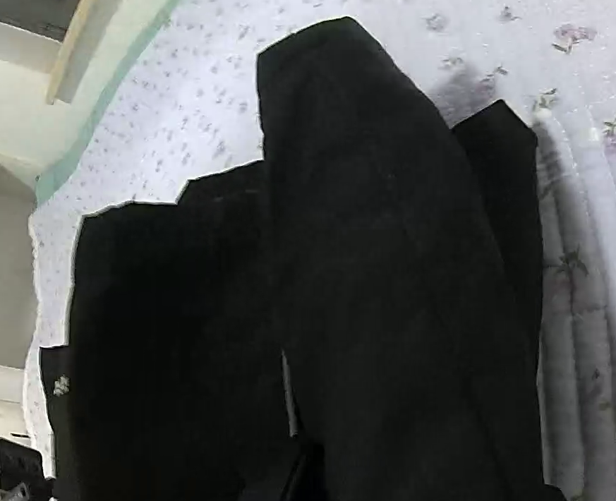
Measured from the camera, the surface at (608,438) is 0.081 m away.
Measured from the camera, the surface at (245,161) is 0.277 m away.
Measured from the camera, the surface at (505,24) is 0.133 m away.
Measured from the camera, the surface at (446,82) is 0.151 m away.
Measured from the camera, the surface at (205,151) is 0.345 m away.
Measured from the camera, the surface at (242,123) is 0.300 m away.
